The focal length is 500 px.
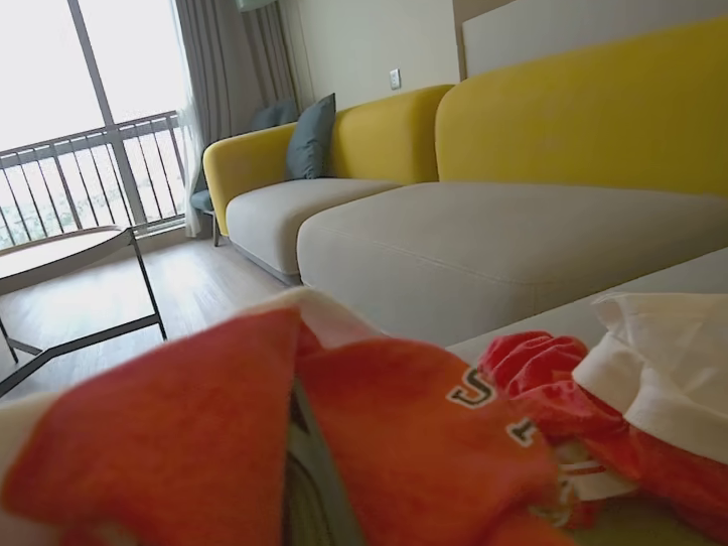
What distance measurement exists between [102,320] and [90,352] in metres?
0.325

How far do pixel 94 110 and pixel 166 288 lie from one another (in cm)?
168.1

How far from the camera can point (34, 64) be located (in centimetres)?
288.1

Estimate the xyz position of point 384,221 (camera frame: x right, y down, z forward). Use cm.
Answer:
(4.8, -13.2, 131.4)

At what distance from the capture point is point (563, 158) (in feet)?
4.373

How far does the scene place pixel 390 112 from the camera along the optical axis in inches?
77.99

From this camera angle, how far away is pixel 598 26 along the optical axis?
1477 mm

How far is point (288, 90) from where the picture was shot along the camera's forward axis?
349.6 centimetres

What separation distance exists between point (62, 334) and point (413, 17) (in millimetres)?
2025

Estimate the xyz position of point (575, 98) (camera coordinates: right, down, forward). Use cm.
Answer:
(47.6, -40.3, 127.3)

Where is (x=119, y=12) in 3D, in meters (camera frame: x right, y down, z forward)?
(-1.611, -1.759, 3.062)

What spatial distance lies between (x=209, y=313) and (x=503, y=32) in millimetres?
1430

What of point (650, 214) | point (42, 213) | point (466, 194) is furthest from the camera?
point (42, 213)

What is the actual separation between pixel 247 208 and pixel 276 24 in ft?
5.759

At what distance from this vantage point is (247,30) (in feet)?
10.736

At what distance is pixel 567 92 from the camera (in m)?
1.290

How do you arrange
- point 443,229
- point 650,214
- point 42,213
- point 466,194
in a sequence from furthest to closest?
point 42,213 > point 466,194 > point 443,229 > point 650,214

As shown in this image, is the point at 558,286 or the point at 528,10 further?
the point at 528,10

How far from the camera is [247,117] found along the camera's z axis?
11.203ft

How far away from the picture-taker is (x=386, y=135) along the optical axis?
79.51 inches

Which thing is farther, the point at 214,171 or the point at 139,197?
the point at 139,197

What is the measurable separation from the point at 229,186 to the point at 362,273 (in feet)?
5.614

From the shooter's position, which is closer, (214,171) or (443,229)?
(443,229)
